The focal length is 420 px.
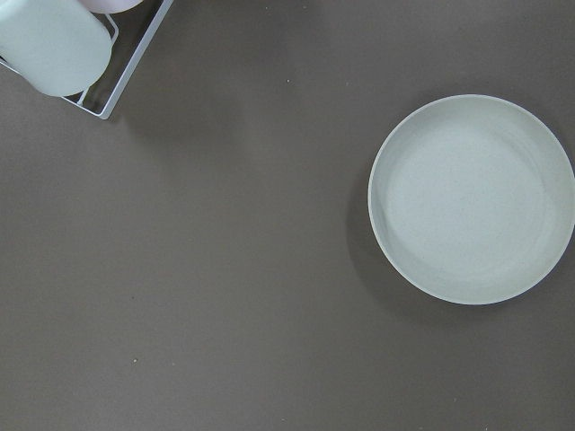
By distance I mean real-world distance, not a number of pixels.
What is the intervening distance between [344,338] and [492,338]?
148mm

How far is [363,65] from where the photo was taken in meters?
0.421

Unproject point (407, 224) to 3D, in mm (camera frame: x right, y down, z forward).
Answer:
(118, 6, 415)

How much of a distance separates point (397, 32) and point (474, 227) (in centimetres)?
21.1

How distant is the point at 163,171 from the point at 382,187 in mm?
218

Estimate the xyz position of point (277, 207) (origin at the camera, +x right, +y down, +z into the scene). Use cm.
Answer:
(-1.1, -1.0, 41.7)

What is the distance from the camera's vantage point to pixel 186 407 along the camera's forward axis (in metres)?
0.411

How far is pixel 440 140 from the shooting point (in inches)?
16.41

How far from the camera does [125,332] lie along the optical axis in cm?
41.3

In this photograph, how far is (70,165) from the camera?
1.364 feet

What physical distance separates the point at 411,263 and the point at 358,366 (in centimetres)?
11.5

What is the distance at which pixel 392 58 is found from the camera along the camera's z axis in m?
0.421

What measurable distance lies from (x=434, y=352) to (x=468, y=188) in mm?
167

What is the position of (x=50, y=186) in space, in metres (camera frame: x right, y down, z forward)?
(-0.236, -0.032, 0.415)

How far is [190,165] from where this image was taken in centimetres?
41.7

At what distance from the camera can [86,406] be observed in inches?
16.17

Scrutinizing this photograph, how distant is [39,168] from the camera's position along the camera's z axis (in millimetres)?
416

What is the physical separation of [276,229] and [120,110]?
19.5 cm
